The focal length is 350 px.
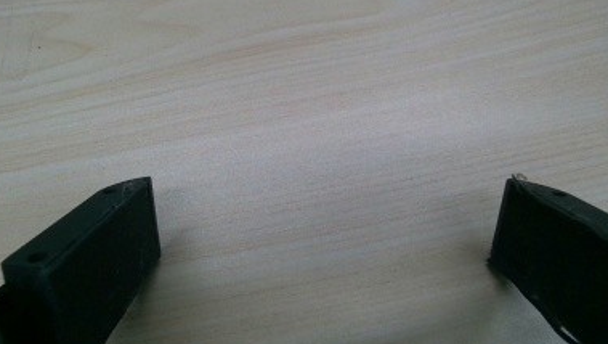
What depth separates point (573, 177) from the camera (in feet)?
0.365

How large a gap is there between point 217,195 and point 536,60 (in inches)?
5.02

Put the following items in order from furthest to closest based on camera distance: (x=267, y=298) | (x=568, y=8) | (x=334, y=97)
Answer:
(x=568, y=8) > (x=334, y=97) > (x=267, y=298)

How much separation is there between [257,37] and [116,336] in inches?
4.43

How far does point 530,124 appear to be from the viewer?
0.394ft

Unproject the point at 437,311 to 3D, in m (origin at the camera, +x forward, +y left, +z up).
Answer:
(0.094, -0.036, -0.037)

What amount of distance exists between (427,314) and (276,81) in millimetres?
90

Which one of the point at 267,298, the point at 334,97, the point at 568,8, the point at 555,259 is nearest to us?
the point at 555,259

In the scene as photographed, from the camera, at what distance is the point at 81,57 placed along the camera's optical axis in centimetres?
13.3

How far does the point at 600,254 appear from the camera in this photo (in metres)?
0.062

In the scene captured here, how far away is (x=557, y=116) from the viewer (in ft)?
0.400

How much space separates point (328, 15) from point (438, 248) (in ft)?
0.330

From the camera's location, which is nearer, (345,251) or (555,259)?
(555,259)

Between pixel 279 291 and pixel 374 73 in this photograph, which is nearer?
pixel 279 291

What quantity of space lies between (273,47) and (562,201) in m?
0.105

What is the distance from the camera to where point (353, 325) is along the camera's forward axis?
92 mm

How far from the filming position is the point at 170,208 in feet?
0.351

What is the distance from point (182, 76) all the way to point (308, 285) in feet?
0.289

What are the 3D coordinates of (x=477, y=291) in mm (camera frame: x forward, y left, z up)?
(96, -48, -33)

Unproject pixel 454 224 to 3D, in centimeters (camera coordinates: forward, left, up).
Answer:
(10.5, -4.5, -1.6)

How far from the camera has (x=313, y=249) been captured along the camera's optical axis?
0.101 metres

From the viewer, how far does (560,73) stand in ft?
0.428

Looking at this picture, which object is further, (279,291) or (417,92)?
(417,92)
